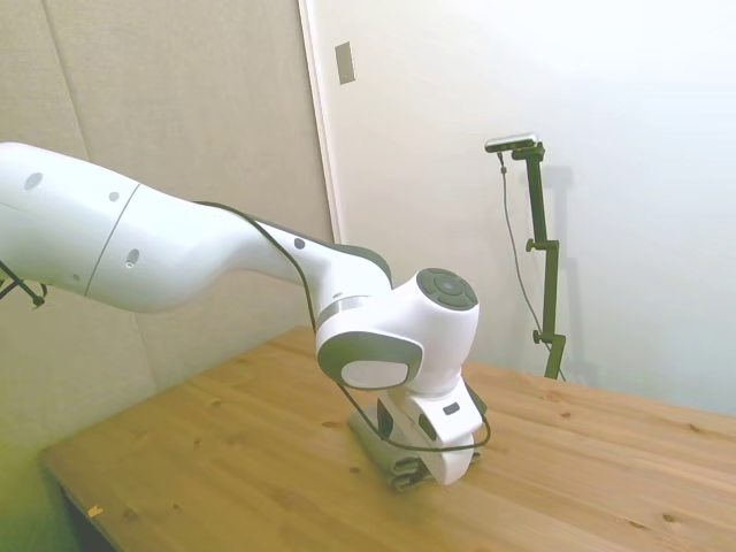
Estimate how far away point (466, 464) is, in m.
0.547
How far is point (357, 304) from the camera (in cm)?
47.9
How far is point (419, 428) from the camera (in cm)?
57.8
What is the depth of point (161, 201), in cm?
38.2
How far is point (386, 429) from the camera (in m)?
0.702
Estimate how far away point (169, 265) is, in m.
0.368
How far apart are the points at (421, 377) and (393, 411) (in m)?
0.139
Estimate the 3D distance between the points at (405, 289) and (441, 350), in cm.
7.5
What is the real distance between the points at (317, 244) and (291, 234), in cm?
3.5
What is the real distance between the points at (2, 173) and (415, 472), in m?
0.569
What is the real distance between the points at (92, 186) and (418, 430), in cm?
44.9
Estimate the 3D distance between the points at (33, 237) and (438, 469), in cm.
48.4
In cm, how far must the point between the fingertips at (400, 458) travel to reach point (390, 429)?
4.4
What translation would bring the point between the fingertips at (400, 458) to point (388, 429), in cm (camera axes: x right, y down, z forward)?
-1.9, -4.0, 1.3
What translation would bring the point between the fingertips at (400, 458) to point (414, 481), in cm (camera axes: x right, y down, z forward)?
1.6, 1.3, -4.8
